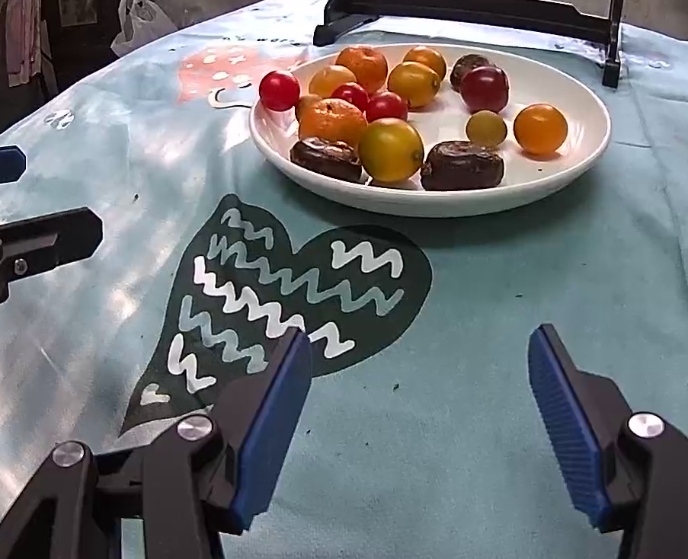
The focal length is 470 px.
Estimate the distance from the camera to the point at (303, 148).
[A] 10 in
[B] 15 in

A

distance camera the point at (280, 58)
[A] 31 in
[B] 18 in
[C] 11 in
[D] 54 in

B

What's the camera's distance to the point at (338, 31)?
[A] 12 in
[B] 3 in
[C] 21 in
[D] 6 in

C

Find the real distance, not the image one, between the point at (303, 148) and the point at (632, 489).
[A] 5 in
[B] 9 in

B

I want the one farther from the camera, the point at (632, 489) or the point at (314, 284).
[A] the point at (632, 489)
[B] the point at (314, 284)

B

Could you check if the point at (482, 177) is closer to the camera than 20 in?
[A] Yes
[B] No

A

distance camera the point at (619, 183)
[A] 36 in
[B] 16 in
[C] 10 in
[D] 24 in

C

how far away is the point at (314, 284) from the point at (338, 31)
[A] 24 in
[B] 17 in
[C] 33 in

B

